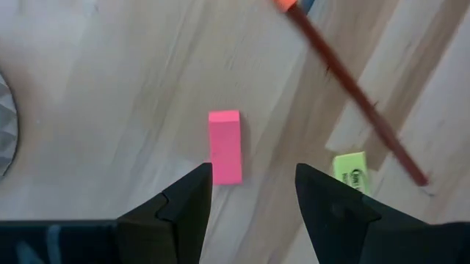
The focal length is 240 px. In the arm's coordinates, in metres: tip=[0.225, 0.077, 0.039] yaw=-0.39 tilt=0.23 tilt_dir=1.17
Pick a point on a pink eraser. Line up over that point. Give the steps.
Pink eraser: at (224, 119)
Where the gripper would land: (251, 151)
Offset right in the image ≈ -0.018 m
Offset up in the image ≈ 0.023 m
Image right, in the arm's axes = (cos(yaw), sin(yaw)) = (cos(-0.39), sin(-0.39)) = (0.925, -0.380)
Image up, in the arm's axes = (-sin(yaw), cos(yaw)) = (0.380, 0.925)
Move = offset right · image right + offset up · image up = -0.018 · (0.925, -0.380) + 0.023 · (0.380, 0.925) = (-0.008, 0.028) m
New position = tip + move = (0.225, 0.077) + (-0.008, 0.028) = (0.217, 0.105) m
Length of the move = √((-0.008)² + 0.028²) = 0.029 m
Lined up before the move (within 0.02 m)? 0.029 ≥ 0.02, so no
